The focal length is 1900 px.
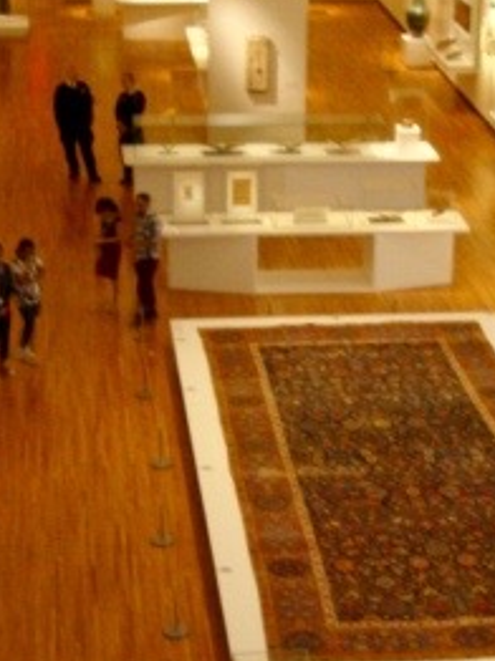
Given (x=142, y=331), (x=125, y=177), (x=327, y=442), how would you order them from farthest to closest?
(x=125, y=177), (x=142, y=331), (x=327, y=442)

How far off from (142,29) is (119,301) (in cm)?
1547

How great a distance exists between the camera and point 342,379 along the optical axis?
1803 centimetres

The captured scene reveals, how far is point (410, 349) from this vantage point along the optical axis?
61.9 feet

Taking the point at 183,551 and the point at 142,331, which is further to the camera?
the point at 142,331

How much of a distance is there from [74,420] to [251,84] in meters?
9.56

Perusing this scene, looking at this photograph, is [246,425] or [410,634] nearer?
[410,634]

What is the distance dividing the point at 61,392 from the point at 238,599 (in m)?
5.09

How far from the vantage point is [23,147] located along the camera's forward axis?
27.1 metres

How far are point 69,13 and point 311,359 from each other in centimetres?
2014

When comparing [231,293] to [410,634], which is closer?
[410,634]

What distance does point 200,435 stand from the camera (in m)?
16.5

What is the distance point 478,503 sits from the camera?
50.2 feet

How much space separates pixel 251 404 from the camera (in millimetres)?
17315

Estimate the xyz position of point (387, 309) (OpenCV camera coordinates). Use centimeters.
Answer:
(152, -23, 2051)

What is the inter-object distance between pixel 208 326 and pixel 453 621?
21.9 ft

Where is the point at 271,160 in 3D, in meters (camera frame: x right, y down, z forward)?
(0.29, -1.99, 22.39)

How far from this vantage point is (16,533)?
15.0 meters

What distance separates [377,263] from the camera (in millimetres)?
21054

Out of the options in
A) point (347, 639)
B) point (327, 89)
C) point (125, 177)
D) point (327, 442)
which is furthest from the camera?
point (327, 89)

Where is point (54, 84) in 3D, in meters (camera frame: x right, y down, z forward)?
(-3.08, -3.94, 31.03)

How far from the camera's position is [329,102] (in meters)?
30.4

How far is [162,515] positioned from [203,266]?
6.22 meters
